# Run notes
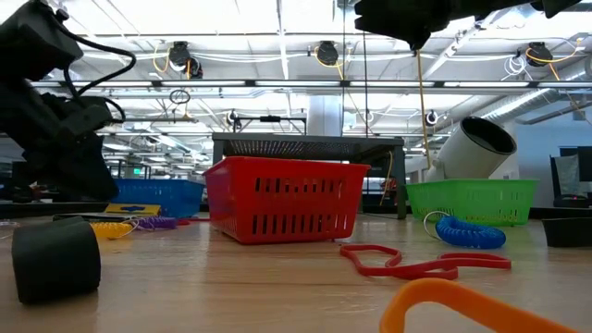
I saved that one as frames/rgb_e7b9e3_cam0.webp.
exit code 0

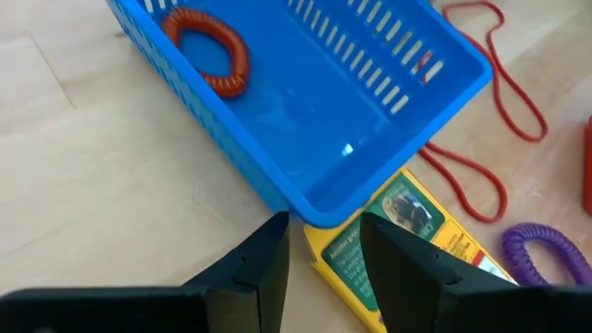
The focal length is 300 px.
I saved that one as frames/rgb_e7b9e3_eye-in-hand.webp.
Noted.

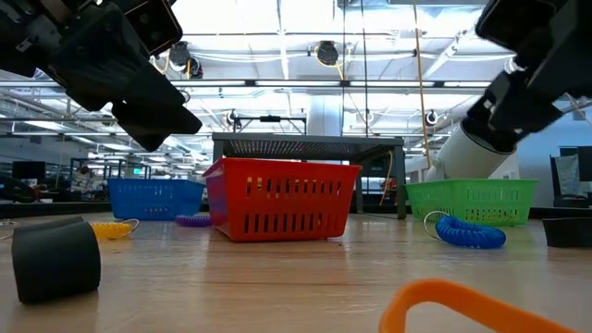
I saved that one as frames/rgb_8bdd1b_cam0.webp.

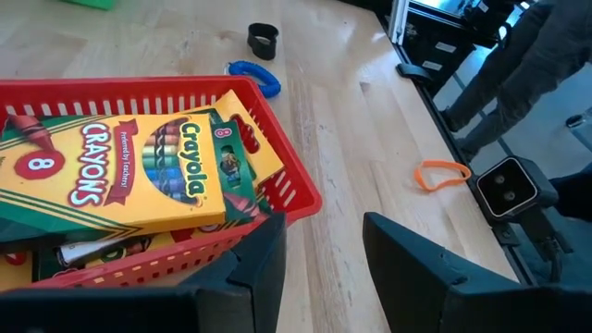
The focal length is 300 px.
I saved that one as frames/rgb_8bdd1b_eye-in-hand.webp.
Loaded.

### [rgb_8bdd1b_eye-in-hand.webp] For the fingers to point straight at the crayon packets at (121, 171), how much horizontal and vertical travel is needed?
left by 3.8 inches, then up by 0.2 inches

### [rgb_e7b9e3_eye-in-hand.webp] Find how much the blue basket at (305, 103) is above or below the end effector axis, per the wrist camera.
up by 1.3 inches

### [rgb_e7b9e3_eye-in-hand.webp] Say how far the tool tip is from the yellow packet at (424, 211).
2.5 inches

